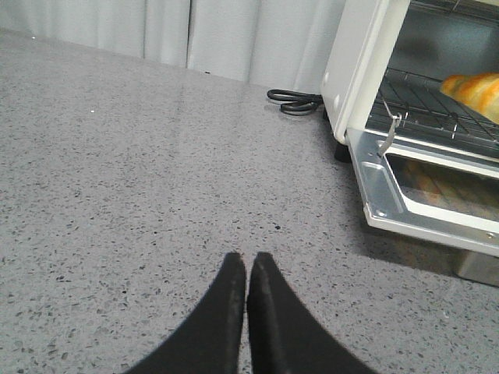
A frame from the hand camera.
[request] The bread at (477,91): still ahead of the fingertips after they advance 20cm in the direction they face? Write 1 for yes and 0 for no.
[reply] 1
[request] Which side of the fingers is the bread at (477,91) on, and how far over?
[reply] right: 0.229m
